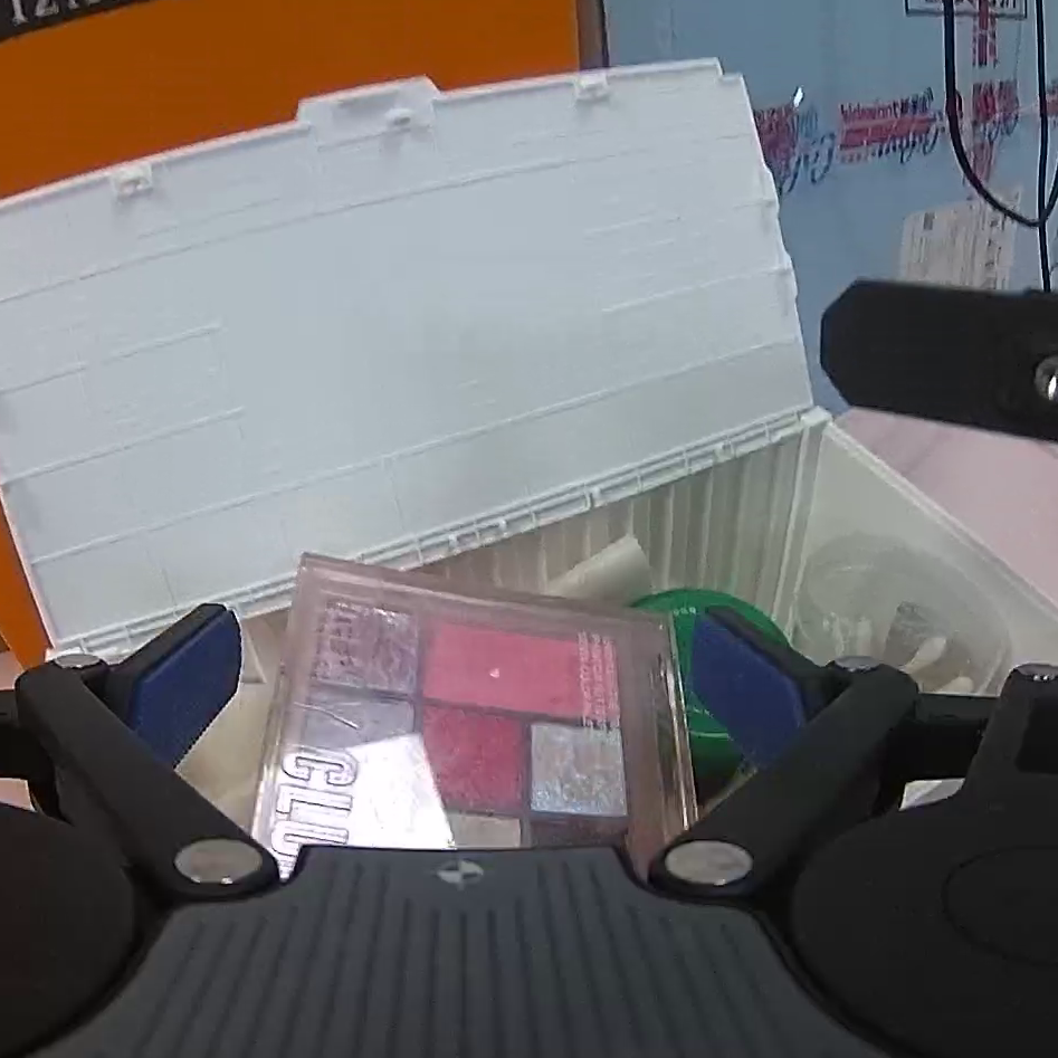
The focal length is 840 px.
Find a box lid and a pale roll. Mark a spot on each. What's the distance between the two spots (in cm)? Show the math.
Box lid: at (370, 348), depth ≈ 18.8 cm
Pale roll: at (602, 569), depth ≈ 19.7 cm
Offset across the image ≈ 7.5 cm
Depth offset = 19.7 − 18.8 = 0.9 cm
Distance = √(offset across the image² + depth offset²) = √(7.5² + 0.9²) = 7.6 cm
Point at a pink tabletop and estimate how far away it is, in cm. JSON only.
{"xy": [1051, 552], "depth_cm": 28.3}
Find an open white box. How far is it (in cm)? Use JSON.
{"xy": [951, 585], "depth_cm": 17.7}
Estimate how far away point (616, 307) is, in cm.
20.4
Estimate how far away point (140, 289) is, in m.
0.172
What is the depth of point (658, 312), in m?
0.207
